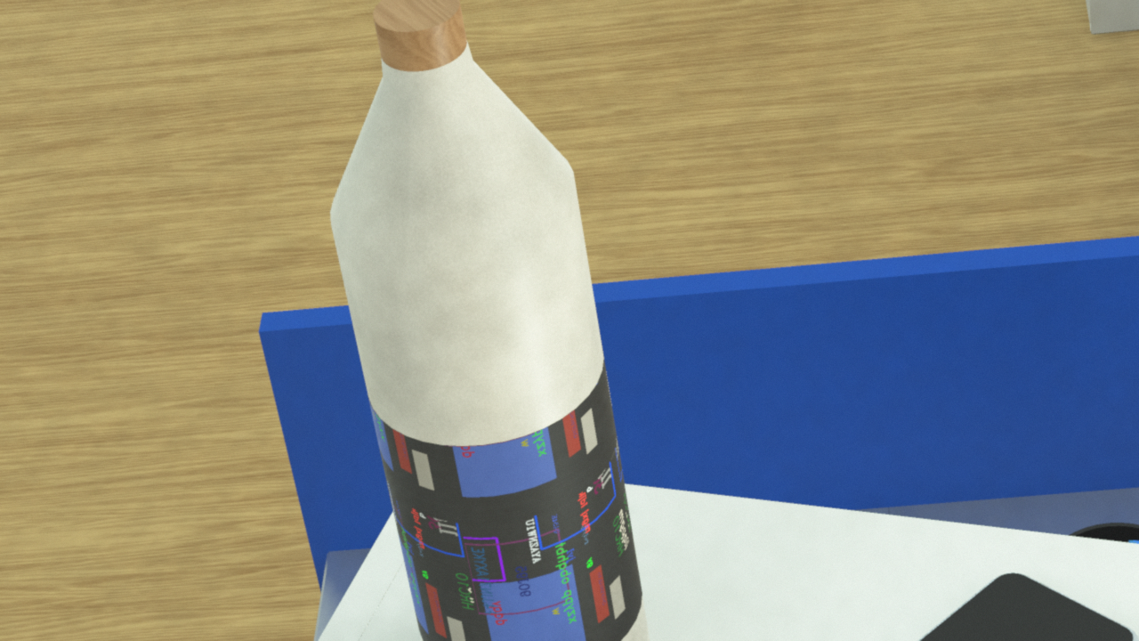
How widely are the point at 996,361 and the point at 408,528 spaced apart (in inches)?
34.25

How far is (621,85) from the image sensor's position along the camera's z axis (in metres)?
4.106

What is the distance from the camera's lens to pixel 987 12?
4.127m

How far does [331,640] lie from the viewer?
4.409 feet

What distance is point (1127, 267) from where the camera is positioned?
1.988 m

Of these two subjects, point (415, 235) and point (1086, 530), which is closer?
point (415, 235)

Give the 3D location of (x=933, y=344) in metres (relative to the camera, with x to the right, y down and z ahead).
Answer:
(0.224, 0.015, 2.028)

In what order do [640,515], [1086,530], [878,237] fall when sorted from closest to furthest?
[640,515]
[1086,530]
[878,237]

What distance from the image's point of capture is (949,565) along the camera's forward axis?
1.330 metres

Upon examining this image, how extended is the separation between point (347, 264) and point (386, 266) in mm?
24

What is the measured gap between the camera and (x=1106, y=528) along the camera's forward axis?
1.899 m

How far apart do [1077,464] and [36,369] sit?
1.945 meters

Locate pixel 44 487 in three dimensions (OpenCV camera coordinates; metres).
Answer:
(-0.574, 0.182, 3.605)

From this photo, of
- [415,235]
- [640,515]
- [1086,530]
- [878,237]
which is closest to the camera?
[415,235]

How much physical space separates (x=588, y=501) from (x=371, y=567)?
0.189 m

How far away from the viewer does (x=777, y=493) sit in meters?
2.103

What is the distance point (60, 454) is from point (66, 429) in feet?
0.146

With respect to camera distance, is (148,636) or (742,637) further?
(148,636)

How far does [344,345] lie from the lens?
204.7 centimetres

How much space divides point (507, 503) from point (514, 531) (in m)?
0.013

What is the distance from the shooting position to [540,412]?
1.180 m

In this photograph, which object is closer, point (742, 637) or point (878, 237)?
point (742, 637)

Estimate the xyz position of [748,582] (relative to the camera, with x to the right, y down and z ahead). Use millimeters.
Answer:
(73, 106, 1338)
